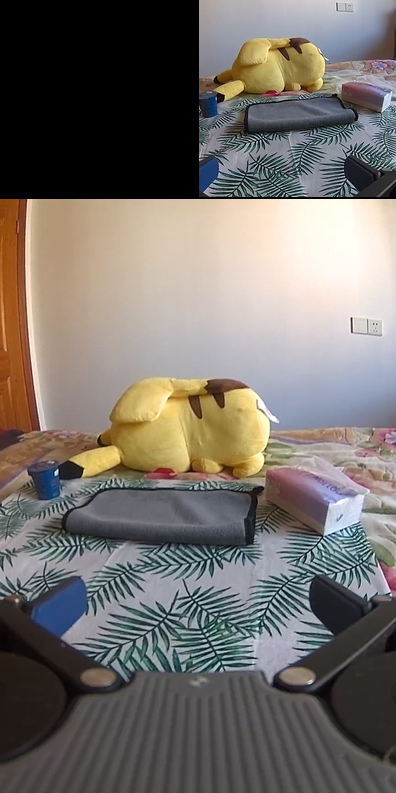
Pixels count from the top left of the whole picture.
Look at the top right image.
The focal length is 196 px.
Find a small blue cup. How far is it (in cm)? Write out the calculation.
Location: (207, 104)
Edge pixels: (206, 91), (207, 117)
Apparent size = sqrt((207 - 206)^2 + (117 - 91)^2) = 26 px
Real size ≈ 7.9 cm
Distance from the camera = focal length * real size / apparent size = 196 * 7.9 / 26 = 59.6 cm
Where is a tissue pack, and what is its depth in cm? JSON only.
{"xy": [367, 96], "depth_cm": 55.8}
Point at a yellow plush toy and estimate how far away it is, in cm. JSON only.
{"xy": [278, 64], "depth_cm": 75.6}
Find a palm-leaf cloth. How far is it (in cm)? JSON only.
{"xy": [281, 166], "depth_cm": 36.0}
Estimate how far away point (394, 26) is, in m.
1.662
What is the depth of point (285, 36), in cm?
167.9
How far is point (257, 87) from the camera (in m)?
0.740
